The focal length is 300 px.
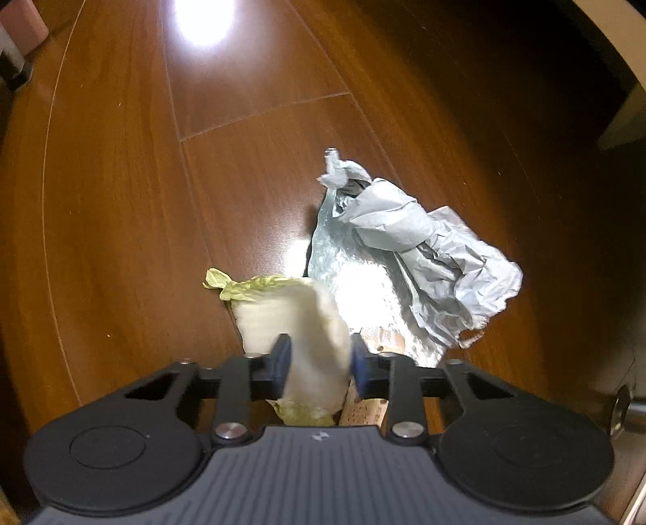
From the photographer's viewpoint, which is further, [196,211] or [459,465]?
[196,211]

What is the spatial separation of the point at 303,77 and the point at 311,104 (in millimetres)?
36

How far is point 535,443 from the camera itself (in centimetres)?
4.5

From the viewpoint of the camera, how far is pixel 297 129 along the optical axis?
226 mm

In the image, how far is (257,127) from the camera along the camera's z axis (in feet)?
0.729

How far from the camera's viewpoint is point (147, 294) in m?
0.188

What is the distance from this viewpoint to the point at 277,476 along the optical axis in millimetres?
46

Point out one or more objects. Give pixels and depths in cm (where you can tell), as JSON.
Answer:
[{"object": "floor", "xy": [121, 202], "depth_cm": 19.6}, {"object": "metal doorstop", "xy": [622, 408]}, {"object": "silver foil wrapper", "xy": [355, 279]}, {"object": "small tan wrapper", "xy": [382, 337]}, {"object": "crumpled grey paper", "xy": [428, 250]}]

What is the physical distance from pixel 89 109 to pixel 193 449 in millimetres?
326

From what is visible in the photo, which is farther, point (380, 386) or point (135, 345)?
point (135, 345)

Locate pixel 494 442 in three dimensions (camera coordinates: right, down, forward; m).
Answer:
(0.038, 0.038, 0.049)

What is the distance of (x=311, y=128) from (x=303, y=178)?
48 mm

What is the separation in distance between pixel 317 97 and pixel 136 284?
211 mm

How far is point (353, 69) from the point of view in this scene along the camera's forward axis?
246 millimetres

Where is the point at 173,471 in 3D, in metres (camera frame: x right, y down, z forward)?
(-0.028, 0.039, 0.042)

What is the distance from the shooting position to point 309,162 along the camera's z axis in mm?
222

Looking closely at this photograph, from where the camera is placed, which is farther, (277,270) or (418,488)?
(277,270)

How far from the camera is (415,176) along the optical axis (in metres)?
0.229
